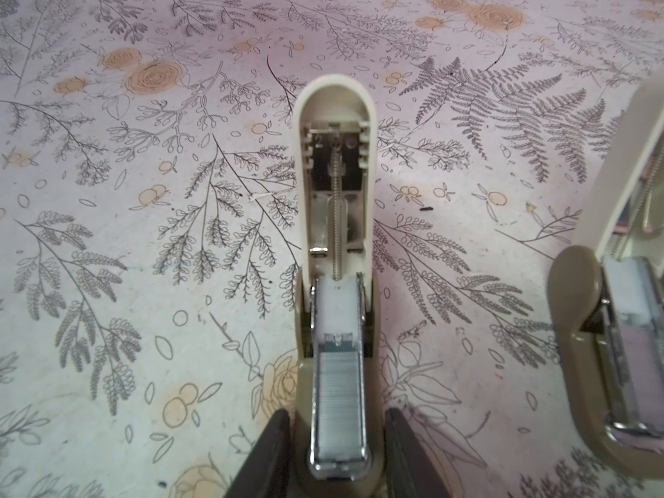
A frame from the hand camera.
How far should the hand move laterally to line up with the small stapler near x=614, y=282? No need to be exact. Spell it out.
Right: nine centimetres
Is the small stapler near x=614, y=282 still farther away than 5 centimetres along the line the tool tip is pointing?
Nope
In the gripper frame, how far must I translate up or down so I'm aligned with the small stapler near x=614, y=282? No need to be exact. Spell it out.
Up: three centimetres
